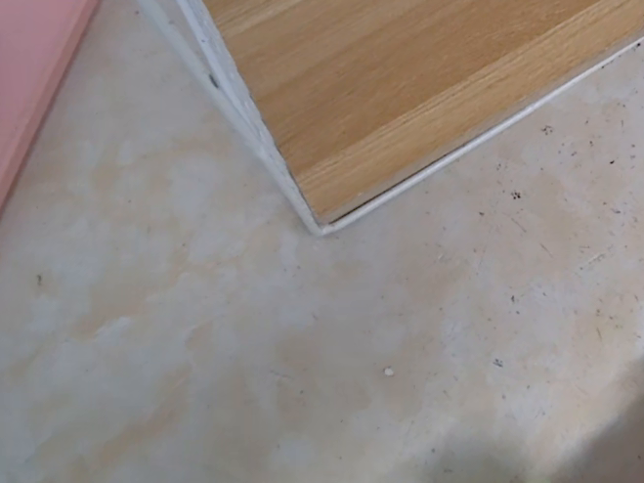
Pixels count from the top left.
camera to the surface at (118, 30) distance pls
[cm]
34.9 cm.
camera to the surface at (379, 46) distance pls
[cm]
30.1 cm.
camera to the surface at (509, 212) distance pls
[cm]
27.5 cm.
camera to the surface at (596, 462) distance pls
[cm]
24.0 cm.
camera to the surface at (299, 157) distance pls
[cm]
29.2 cm.
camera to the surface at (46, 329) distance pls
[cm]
31.3 cm.
